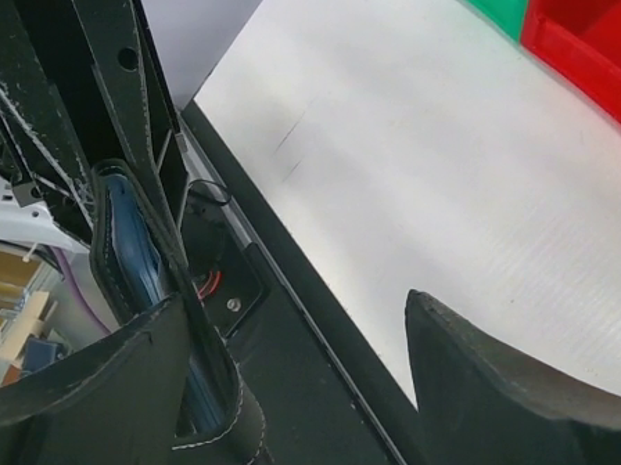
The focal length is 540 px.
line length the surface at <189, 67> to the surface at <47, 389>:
75.6 cm
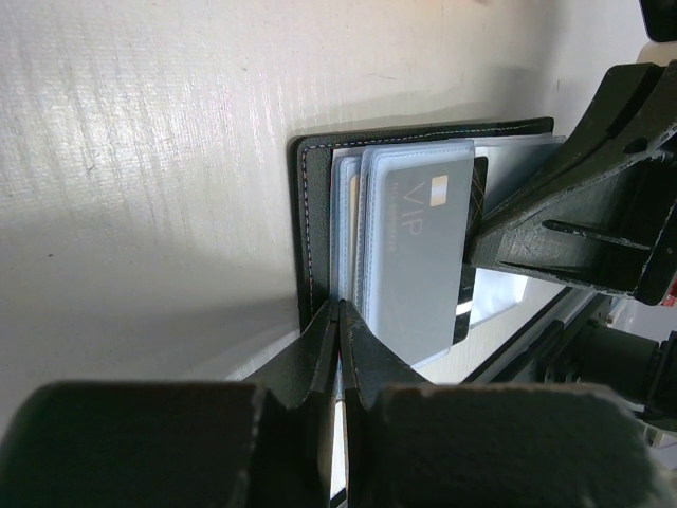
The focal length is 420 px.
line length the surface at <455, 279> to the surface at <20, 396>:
15.0 cm
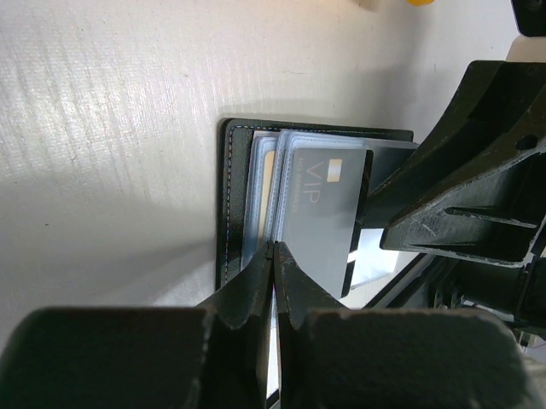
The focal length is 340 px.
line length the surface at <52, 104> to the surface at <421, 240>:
15.8 cm
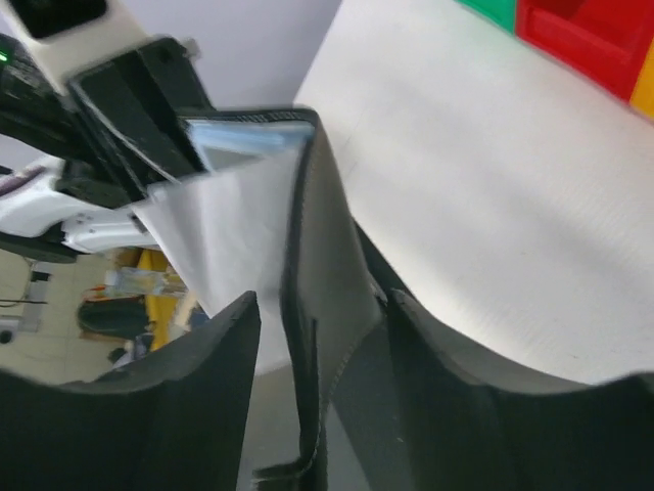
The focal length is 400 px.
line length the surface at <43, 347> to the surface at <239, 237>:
296.7 cm
